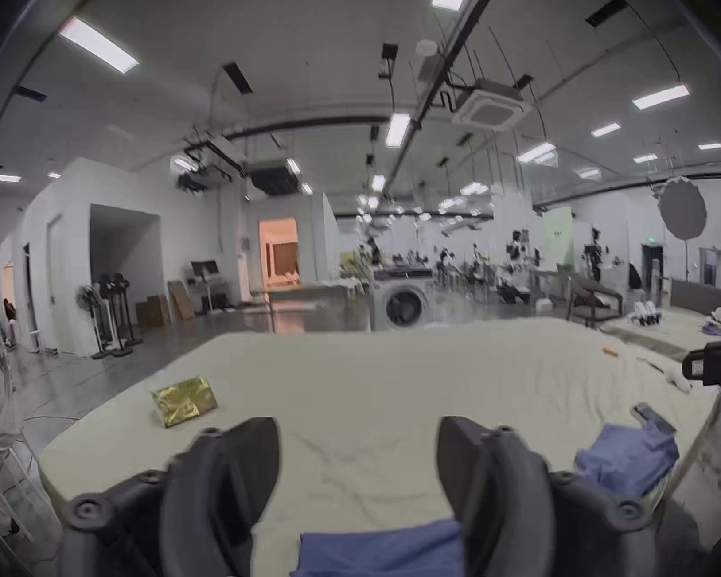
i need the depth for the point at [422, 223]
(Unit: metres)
8.81 metres

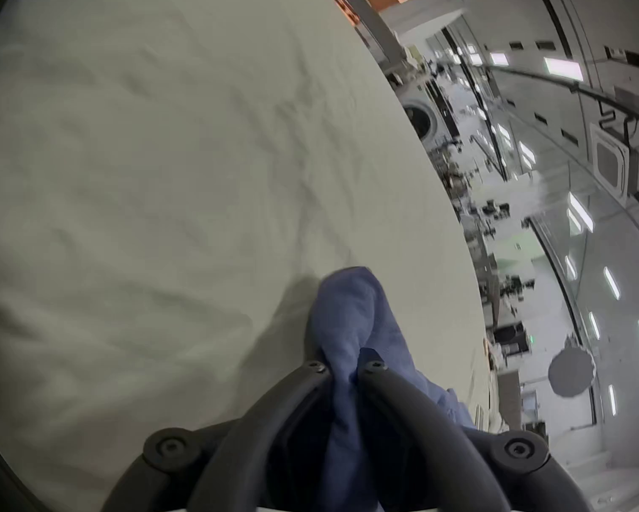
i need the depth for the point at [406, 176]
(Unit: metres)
0.38 metres

